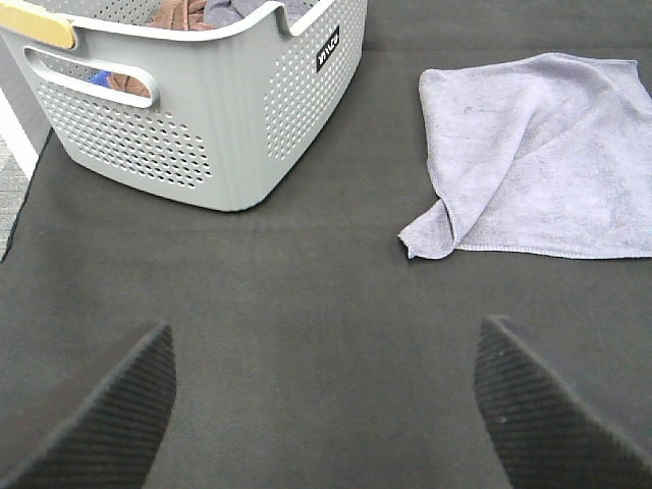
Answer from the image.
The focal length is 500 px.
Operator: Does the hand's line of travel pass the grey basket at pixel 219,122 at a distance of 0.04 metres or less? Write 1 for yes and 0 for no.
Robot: 0
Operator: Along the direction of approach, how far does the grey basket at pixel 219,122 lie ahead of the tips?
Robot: 29.7 centimetres forward.
